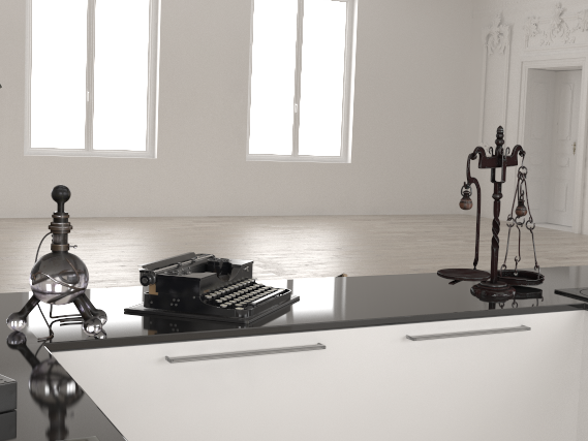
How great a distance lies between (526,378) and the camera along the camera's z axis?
96.0 inches

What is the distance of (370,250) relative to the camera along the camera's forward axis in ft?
33.7

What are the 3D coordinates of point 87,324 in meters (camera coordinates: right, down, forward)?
(-0.42, 0.22, 1.93)

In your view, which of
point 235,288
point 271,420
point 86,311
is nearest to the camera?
point 86,311

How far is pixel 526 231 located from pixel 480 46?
12.2ft

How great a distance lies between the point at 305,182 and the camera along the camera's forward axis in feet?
46.3

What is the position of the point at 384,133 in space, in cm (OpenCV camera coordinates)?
(147, -140, 1463)

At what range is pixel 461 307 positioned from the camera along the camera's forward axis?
2385mm

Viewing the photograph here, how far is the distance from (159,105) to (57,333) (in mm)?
11277

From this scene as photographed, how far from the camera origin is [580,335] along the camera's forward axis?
2508 mm

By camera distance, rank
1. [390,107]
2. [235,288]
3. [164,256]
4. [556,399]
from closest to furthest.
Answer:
[235,288] < [556,399] < [164,256] < [390,107]

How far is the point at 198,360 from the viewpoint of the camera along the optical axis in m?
2.03

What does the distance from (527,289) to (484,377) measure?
1.39 ft

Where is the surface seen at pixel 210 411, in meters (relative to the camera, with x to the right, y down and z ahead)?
(-0.18, 0.42, 2.05)

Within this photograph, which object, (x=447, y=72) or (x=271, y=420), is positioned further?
(x=447, y=72)

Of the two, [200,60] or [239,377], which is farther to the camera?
[200,60]

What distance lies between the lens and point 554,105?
1418 centimetres

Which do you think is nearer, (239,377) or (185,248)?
(239,377)

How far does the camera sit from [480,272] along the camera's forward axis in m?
2.49

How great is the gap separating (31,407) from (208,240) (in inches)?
364

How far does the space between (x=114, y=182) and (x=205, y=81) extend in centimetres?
194

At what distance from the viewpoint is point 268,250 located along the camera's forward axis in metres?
9.98

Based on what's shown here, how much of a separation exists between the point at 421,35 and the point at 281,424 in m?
13.2
